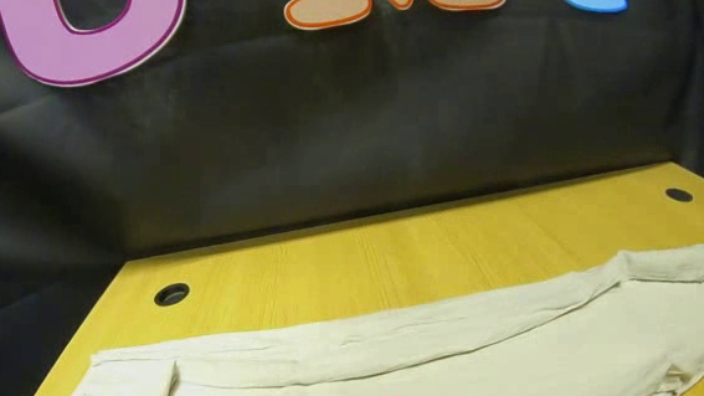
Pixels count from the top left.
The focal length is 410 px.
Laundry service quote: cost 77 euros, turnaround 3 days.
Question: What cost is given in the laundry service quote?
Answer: The quoted cost is 77 euros.

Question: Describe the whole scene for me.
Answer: A yellow wood-grain desk with two round black cable holes stands in front of a black backdrop. A cream-coloured piece of cloth lies across the front of the desk. The lower parts of colourful cut-out shapes in pink, orange and blue show at the top of the picture.

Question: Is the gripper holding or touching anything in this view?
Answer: No gripper fingers can be seen in the photo, so nothing is seen being held or touched.

Question: Give me the range from the camera to the table located at (380, 266).
Answer: 19.9 inches.

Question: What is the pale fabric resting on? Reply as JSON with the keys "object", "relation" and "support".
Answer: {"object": "pale fabric", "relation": "on", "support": "desk"}

Question: the depth at pixel (248, 391)?
Answer: 12.4 inches.

